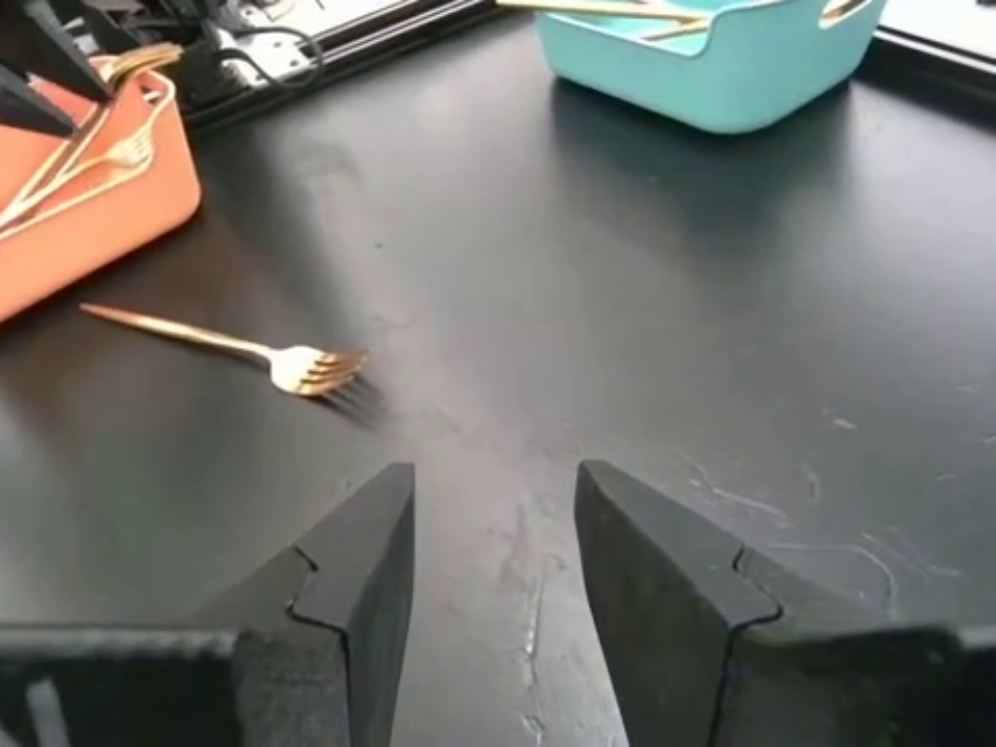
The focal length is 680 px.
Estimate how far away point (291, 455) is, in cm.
30.0
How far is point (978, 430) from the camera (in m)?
0.242
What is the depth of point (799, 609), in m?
0.062
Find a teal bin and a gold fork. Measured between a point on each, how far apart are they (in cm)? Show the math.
Teal bin: at (733, 75), depth ≈ 36.0 cm
Gold fork: at (312, 372), depth ≈ 32.7 cm
Offset across the image ≈ 27.2 cm
Depth offset = 36.0 - 32.7 = 3.3 cm
Distance = √(offset across the image² + depth offset²) = √(27.2² + 3.3²) = 27.4 cm
